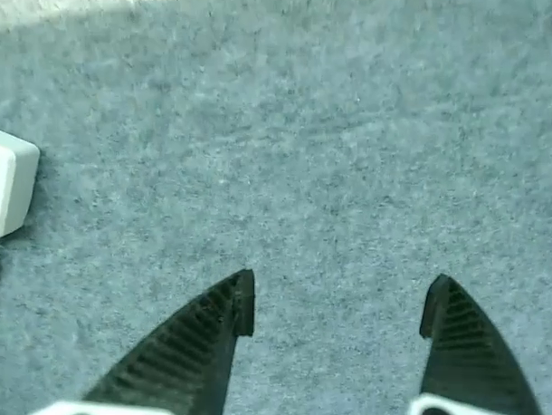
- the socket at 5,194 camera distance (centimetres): 20.6
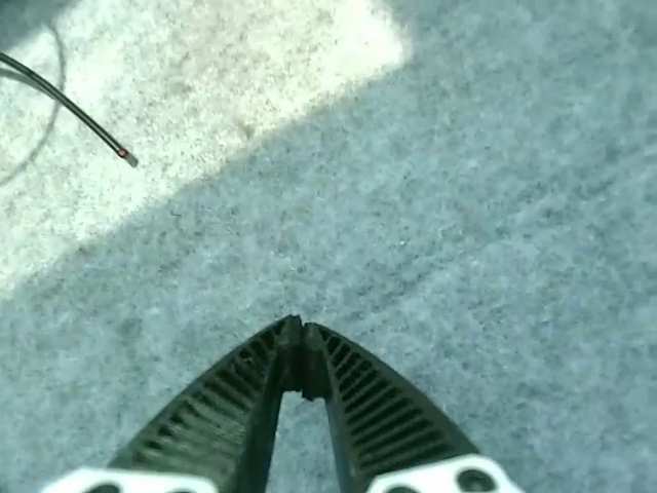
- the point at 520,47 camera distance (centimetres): 16.0
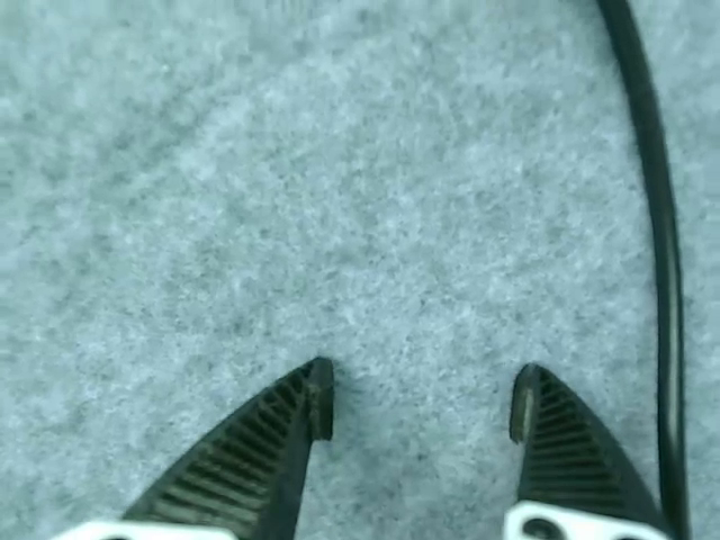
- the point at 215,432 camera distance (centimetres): 9.5
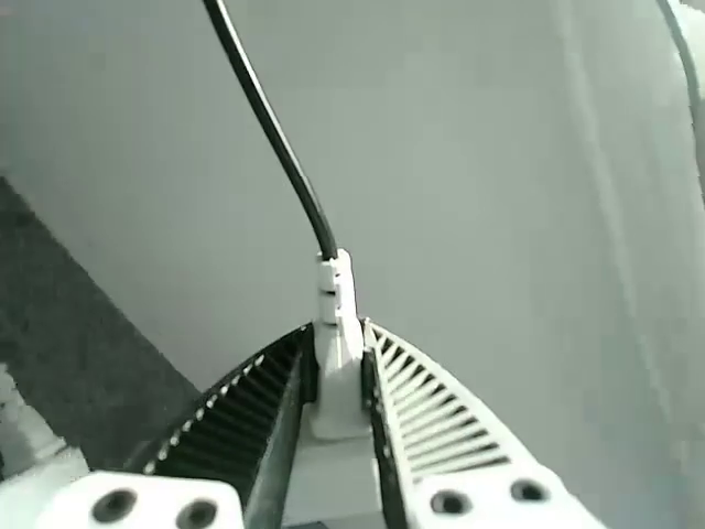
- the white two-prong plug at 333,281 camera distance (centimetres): 11.6
